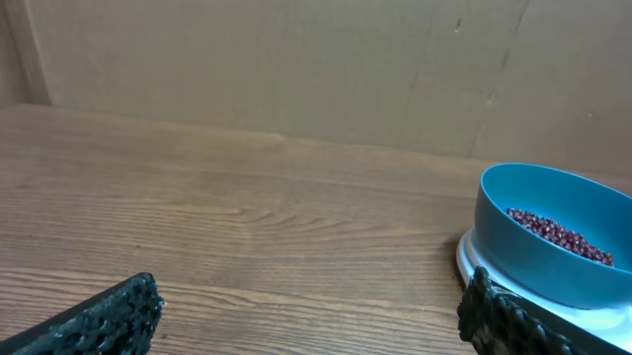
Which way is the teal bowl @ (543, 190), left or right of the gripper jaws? Right
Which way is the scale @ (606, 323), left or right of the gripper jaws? Right
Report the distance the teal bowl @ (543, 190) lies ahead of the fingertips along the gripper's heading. Roughly 0.255 metres
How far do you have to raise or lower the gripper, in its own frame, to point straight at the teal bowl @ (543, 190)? 0.103 metres down
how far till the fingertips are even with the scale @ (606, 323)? Roughly 0.121 metres
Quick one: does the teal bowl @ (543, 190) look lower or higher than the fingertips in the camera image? Higher
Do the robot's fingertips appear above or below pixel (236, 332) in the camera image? Above
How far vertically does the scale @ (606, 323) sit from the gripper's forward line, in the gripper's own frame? 0.161 metres down
